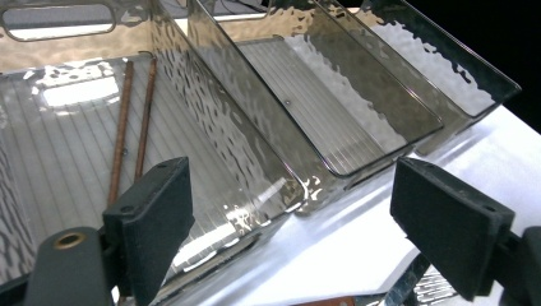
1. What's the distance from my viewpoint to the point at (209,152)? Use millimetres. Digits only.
261
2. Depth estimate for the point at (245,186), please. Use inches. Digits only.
9
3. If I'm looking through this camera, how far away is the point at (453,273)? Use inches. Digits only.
3
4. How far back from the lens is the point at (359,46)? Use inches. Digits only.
12
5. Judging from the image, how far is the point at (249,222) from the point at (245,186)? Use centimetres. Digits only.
3
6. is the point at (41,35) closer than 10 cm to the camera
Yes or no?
No
